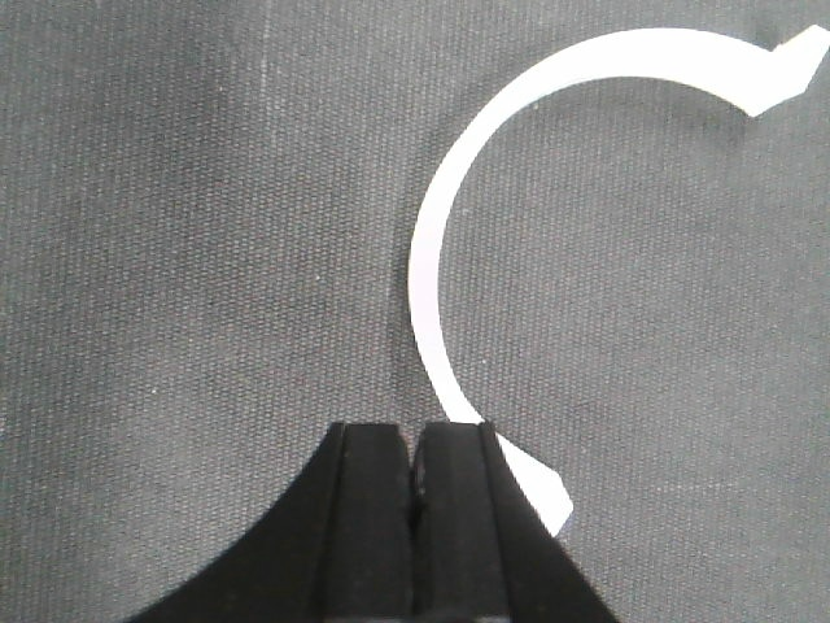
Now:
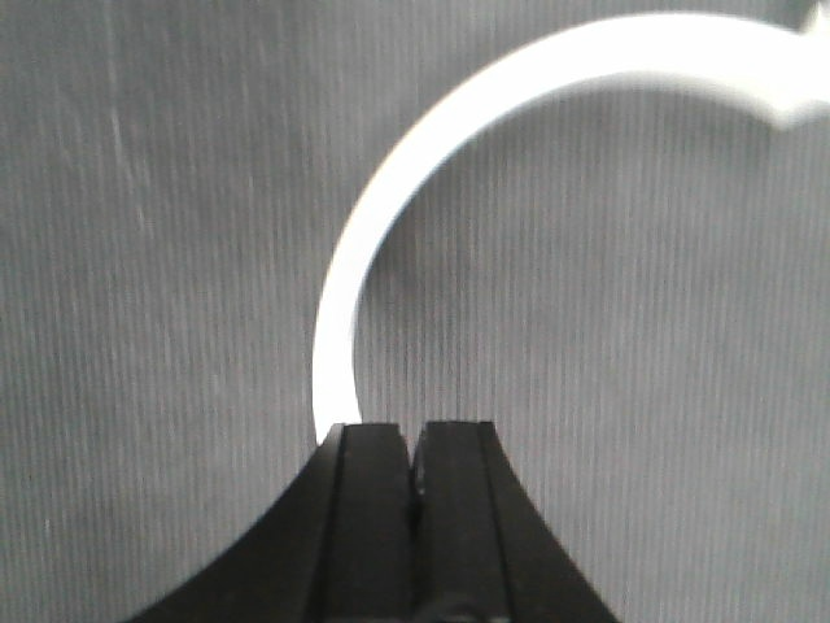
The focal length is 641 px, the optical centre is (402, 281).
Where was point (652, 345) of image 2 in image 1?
[662, 272]
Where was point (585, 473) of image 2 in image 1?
[609, 373]
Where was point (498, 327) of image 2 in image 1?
[547, 251]
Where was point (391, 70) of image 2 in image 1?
[478, 49]
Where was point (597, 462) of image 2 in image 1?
[618, 365]
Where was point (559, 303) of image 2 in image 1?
[594, 234]
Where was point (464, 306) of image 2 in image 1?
[522, 233]
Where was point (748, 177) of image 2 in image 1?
[731, 150]
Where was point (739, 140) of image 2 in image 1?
[724, 123]
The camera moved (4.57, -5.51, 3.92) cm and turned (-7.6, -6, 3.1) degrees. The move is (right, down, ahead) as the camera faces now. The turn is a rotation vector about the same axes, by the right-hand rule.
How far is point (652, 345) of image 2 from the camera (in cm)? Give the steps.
Same point in image 1: (662, 272)
Lens distortion: small
Corrected for the turn = (662, 272) rotated by (7.6, 6, -3.1) degrees = (745, 167)
Disparity in y = 167 − 345 = -178 px
Pixels from centre = 167 − 281 = -114 px
Depth = (focal length × move down − pixels from centre × move ahead) / disparity = (641 × (-5.51) − (-114) × 3.92) / (-178) = (-3531.91 − (-446.88)) / (-178) = -3085.03 / (-178) = 17.3 cm
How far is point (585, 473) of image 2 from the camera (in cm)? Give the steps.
Same point in image 1: (609, 373)
Lens distortion: small
Corrected for the turn = (609, 373) rotated by (7.6, 6, -3.1) degrees = (686, 276)
Disparity in y = 276 − 473 = -197 px
Pixels from centre = 276 − 281 = -5 px
Depth = (focal length × move down − pixels from centre × move ahead) / disparity = (641 × (-5.51) − (-5) × 3.92) / (-197) = (-3531.91 − (-19.6)) / (-197) = -3512.31 / (-197) = 17.8 cm
